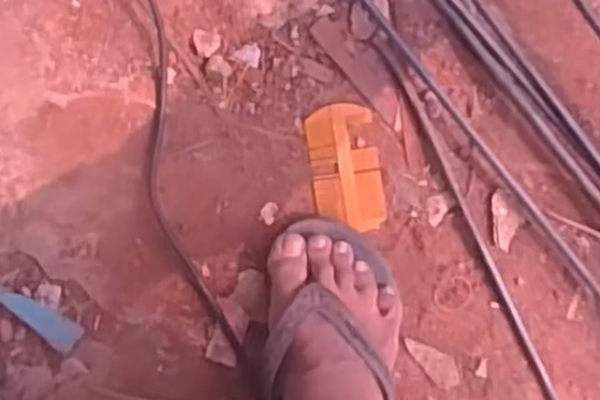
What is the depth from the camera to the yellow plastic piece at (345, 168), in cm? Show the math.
Opposite edges: (341, 102), (359, 232)
Physical size across the line of sight ~ 10.8 cm
Apparent size = sqrt((359 - 341)**2 + (232 - 102)**2) = 131 px
Focal length ~ 780 px
Depth = focal length * physical size / apparent size = 780 * 10.8 / 131 = 64.3 cm
